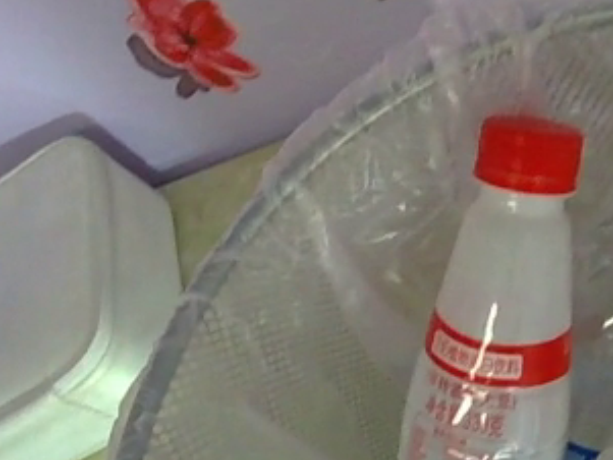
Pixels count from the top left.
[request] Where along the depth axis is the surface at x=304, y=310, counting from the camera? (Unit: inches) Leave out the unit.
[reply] 9.6
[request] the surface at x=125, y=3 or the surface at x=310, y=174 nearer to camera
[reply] surface at x=310, y=174
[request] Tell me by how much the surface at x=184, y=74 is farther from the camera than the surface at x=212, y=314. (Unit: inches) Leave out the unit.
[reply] 16.3
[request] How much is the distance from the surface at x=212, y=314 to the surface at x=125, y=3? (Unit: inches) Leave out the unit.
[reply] 16.4
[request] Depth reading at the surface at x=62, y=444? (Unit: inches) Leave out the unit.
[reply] 23.6
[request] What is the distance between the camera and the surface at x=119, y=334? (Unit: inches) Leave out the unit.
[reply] 22.0
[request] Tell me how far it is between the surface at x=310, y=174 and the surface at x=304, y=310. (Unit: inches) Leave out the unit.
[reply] 1.6
